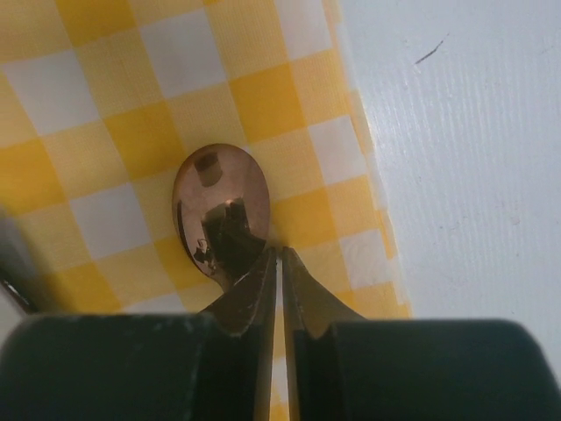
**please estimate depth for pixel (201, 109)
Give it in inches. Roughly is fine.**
5 inches.

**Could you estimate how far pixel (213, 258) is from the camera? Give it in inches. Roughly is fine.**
6 inches.

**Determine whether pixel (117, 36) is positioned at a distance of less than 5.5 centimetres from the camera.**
No.

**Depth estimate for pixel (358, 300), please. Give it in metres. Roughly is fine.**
0.16 metres.

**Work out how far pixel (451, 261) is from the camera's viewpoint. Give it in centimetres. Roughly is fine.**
16 centimetres.

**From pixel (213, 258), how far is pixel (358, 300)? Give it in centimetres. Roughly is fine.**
7 centimetres.

